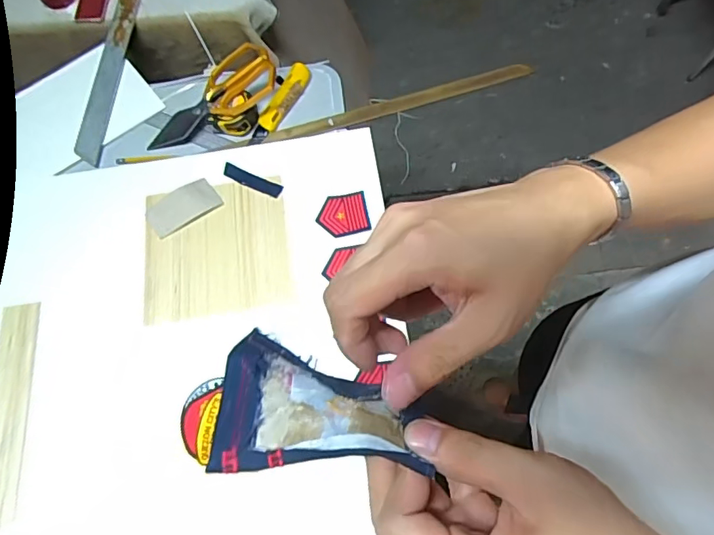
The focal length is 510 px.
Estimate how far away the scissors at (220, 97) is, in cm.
76.9
